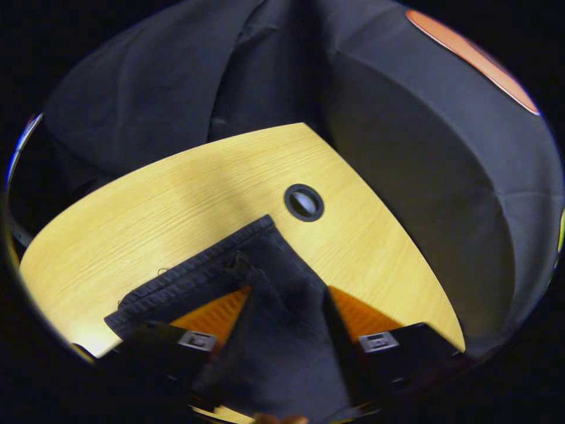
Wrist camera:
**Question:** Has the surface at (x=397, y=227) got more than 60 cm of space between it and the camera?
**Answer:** no

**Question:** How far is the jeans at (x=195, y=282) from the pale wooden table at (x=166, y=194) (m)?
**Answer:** 0.113 m

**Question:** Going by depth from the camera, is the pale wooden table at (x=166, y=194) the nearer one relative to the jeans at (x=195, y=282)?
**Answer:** no

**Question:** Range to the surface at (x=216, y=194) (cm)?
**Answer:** 20.3 cm

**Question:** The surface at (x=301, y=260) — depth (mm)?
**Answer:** 193 mm

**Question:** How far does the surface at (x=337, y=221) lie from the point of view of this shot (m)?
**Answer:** 0.239 m

